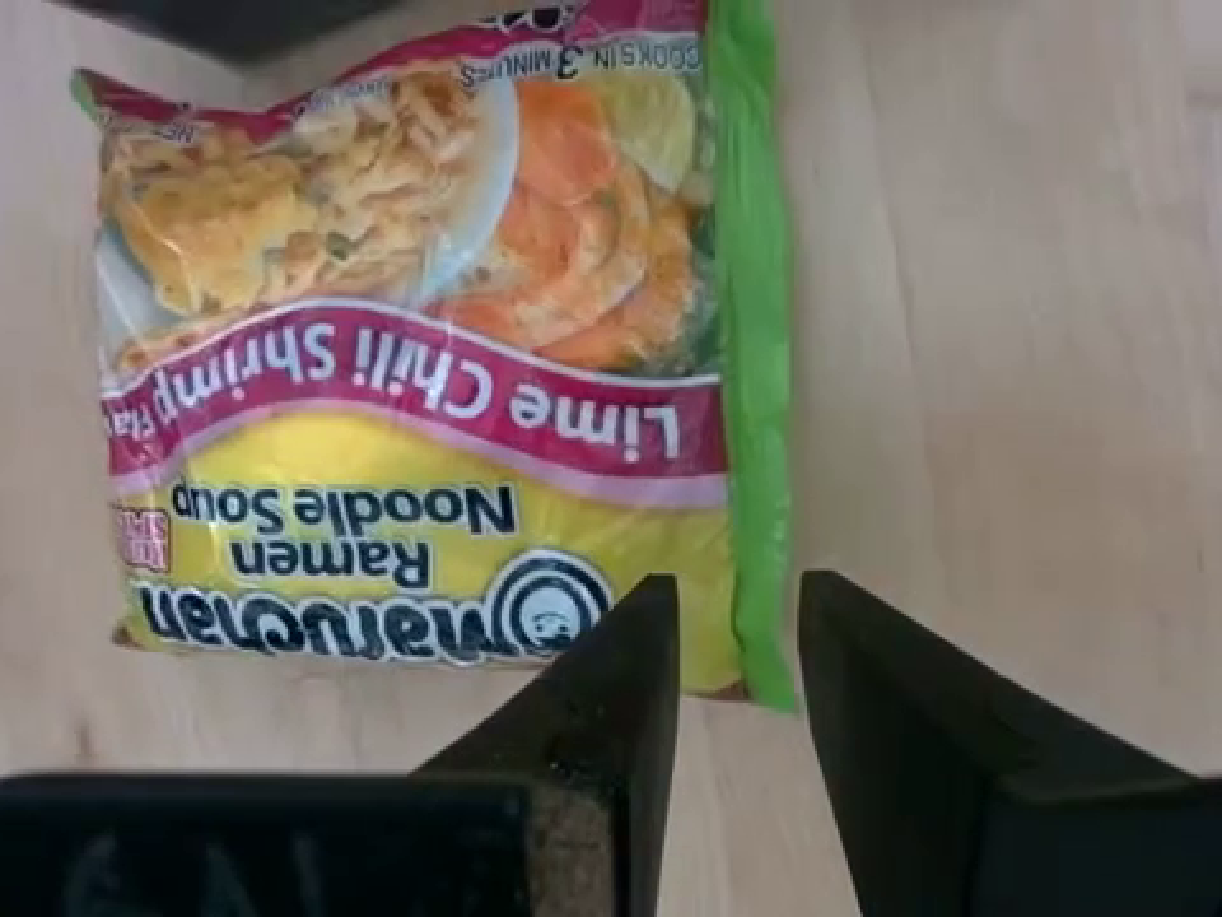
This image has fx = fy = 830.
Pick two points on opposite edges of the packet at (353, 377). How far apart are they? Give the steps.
Real span ≈ 12.5 cm
Endpoints: (103, 397), (786, 345)
Span in the image = √((786 - 103)² + (397 - 345)²) = 685 px
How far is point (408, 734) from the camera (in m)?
0.176
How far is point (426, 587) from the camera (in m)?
0.139
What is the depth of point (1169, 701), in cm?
13.5
